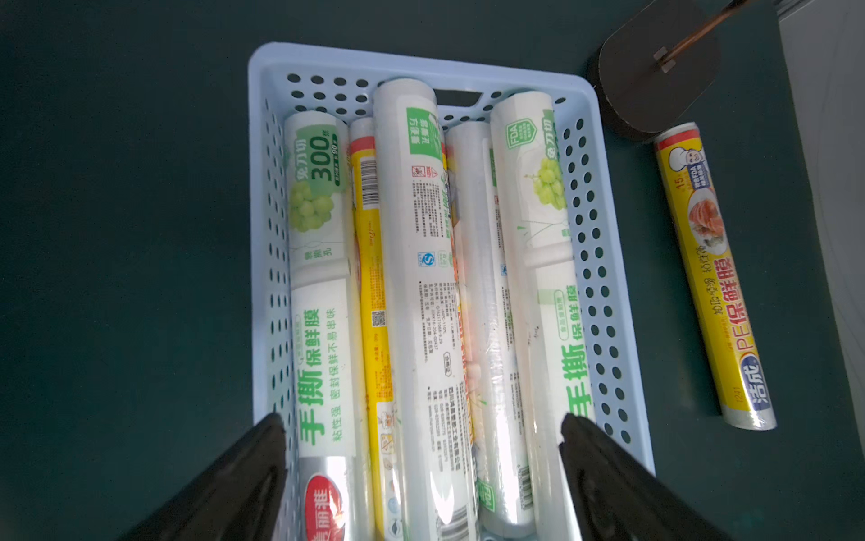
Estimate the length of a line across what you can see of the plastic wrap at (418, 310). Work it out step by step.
True size: about 4.4 cm
Edge pixels: (389, 313), (458, 308)
Size in pixels = sqrt((458 - 389)^2 + (313 - 308)^2) = 69 px
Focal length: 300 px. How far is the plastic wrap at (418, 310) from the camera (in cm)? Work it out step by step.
Depth = focal length * true size / size in pixels = 300 * 4.4 / 69 = 19.1 cm
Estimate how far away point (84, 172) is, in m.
0.22
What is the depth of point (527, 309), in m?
0.21
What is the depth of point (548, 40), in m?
0.33
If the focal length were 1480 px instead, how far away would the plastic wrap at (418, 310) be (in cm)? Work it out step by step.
Depth = focal length * true size / size in pixels = 1480 * 4.4 / 69 = 94.4 cm
